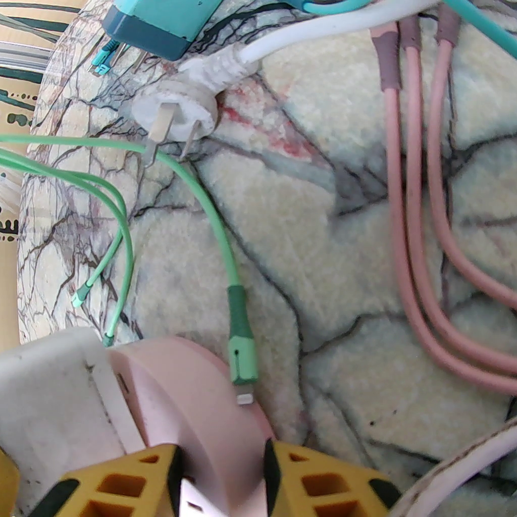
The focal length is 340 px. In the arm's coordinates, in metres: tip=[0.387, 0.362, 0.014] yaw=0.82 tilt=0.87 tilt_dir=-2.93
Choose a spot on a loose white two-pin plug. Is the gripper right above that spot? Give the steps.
Loose white two-pin plug: at (174, 113)
Going straight down, the gripper lands at: (235, 430)
Gap right in the picture ≈ -0.029 m
Gap up in the picture ≈ 0.100 m
Picture right, in the arm's axes = (cos(yaw), sin(yaw)) = (cos(0.82), sin(0.82)) = (0.682, 0.731)
Picture up, in the arm's axes = (-sin(yaw), cos(yaw)) = (-0.731, 0.682)
Move = gap right × picture right + gap up × picture up = -0.029 × (0.682, 0.731) + 0.100 × (-0.731, 0.682) = (-0.093, 0.047) m
Goal = tip + move = (0.387, 0.362) + (-0.093, 0.047) = (0.294, 0.409) m
Distance to move = √((-0.093)² + 0.047²) = 0.104 m
Lined up (within 0.02 m)? 0.104 ≥ 0.02, so no
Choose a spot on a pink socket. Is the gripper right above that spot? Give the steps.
Pink socket: at (197, 383)
Going straight down, the gripper lands at: (235, 430)
Gap right in the picture ≈ -0.014 m
Gap up in the picture ≈ 0.012 m
Picture right, in the arm's axes = (cos(yaw), sin(yaw)) = (cos(0.82), sin(0.82)) = (0.682, 0.731)
Picture up, in the arm's axes = (-sin(yaw), cos(yaw)) = (-0.731, 0.682)
Move = gap right × picture right + gap up × picture up = -0.014 × (0.682, 0.731) + 0.012 × (-0.731, 0.682) = (-0.018, -0.002) m
Goal = tip + move = (0.387, 0.362) + (-0.018, -0.002) = (0.369, 0.360) m
Distance to move = √((-0.018)² + (-0.002)²) = 0.018 m
Lined up (within 0.02 m)? 0.018 < 0.02, so yes
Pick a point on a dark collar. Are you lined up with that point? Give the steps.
Dark collar: at (238, 312)
Going straight down, the gripper lands at: (235, 430)
Gap right in the picture ≈ -0.011 m
Gap up in the picture ≈ 0.032 m
Picture right, in the arm's axes = (cos(yaw), sin(yaw)) = (cos(0.82), sin(0.82)) = (0.682, 0.731)
Picture up, in the arm's axes = (-sin(yaw), cos(yaw)) = (-0.731, 0.682)
Move = gap right × picture right + gap up × picture up = -0.011 × (0.682, 0.731) + 0.032 × (-0.731, 0.682) = (-0.031, 0.014) m
Goal = tip + move = (0.387, 0.362) + (-0.031, 0.014) = (0.356, 0.376) m
Distance to move = √((-0.031)² + 0.014²) = 0.034 m
Lined up (within 0.02 m)? 0.034 ≥ 0.02, so no
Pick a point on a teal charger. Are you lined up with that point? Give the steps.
Teal charger: at (157, 19)
Going straight down, the gripper lands at: (235, 430)
Gap right in the picture ≈ -0.042 m
Gap up in the picture ≈ 0.154 m
Picture right, in the arm's axes = (cos(yaw), sin(yaw)) = (cos(0.82), sin(0.82)) = (0.682, 0.731)
Picture up, in the arm's axes = (-sin(yaw), cos(yaw)) = (-0.731, 0.682)
Move = gap right × picture right + gap up × picture up = -0.042 × (0.682, 0.731) + 0.154 × (-0.731, 0.682) = (-0.141, 0.074) m
Goal = tip + move = (0.387, 0.362) + (-0.141, 0.074) = (0.246, 0.436) m
Distance to move = √((-0.141)² + 0.074²) = 0.159 m
Lined up (within 0.02 m)? 0.159 ≥ 0.02, so no
